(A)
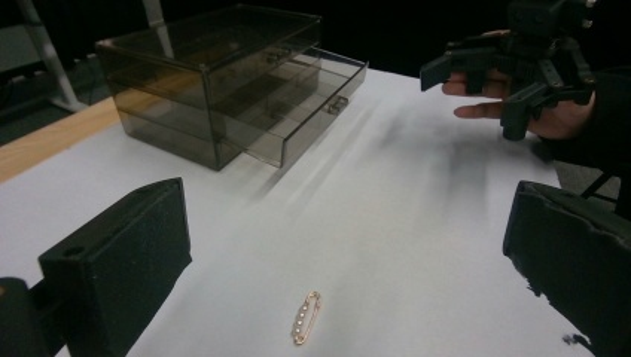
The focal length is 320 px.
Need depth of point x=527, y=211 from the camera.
Point x=527, y=211 sits about 8.0cm away.
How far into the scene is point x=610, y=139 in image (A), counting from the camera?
It's roughly 34.6cm from the lens.
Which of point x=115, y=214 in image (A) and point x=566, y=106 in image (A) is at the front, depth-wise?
I'd say point x=115, y=214 in image (A).
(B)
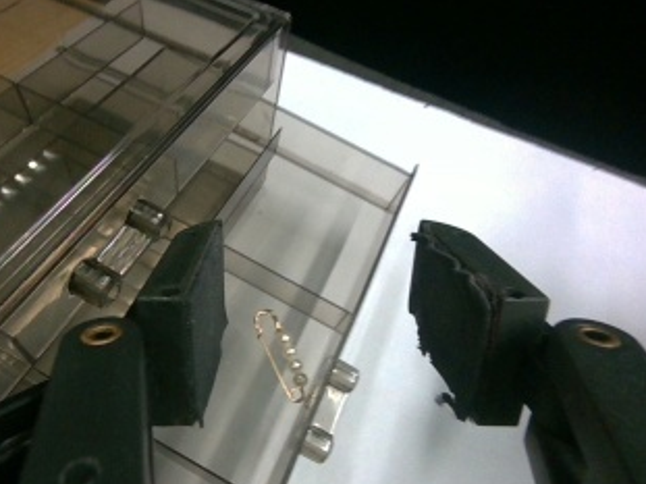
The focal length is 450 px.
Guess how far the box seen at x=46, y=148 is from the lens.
It's roughly 16.0cm from the lens.
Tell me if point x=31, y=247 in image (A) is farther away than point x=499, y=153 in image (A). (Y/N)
N.
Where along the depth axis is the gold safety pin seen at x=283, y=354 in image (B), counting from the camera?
It's about 21.1cm away.
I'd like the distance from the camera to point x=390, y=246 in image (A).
Looks like 27.3cm.
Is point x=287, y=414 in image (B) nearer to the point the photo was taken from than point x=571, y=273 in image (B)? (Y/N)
Y.
